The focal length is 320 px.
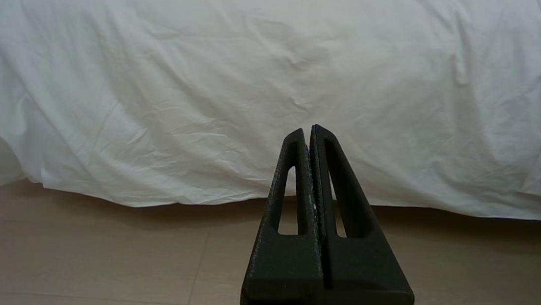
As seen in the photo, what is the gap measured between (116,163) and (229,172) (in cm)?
22.7

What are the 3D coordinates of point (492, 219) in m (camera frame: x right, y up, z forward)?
(0.602, -0.182, 0.845)

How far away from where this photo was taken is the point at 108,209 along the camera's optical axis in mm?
934

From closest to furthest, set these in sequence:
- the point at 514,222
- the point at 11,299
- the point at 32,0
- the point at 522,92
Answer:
the point at 522,92 → the point at 32,0 → the point at 11,299 → the point at 514,222

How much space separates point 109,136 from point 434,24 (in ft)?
2.067

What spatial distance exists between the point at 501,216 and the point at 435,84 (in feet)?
1.061

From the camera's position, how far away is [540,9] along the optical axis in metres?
0.514

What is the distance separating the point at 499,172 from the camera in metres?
0.579

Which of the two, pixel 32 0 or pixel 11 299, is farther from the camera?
pixel 11 299

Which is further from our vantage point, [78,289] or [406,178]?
[78,289]

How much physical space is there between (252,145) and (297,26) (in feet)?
0.766

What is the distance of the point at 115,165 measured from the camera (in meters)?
0.655

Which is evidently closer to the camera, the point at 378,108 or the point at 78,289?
the point at 378,108

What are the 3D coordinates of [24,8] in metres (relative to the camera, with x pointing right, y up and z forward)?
(-0.453, 0.266, 0.602)

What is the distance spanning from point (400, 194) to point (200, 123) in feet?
1.386

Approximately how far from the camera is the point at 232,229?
86.2cm

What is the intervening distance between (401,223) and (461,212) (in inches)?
9.01

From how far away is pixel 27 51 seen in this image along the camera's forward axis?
0.606 m

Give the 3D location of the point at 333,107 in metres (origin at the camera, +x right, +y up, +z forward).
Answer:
(0.114, 0.081, 0.575)

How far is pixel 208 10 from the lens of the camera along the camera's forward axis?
57.3 cm

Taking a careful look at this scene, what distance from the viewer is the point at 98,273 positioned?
2.591 ft

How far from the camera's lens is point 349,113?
0.574 meters

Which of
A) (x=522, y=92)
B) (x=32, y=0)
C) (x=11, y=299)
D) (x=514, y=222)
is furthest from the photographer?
(x=514, y=222)
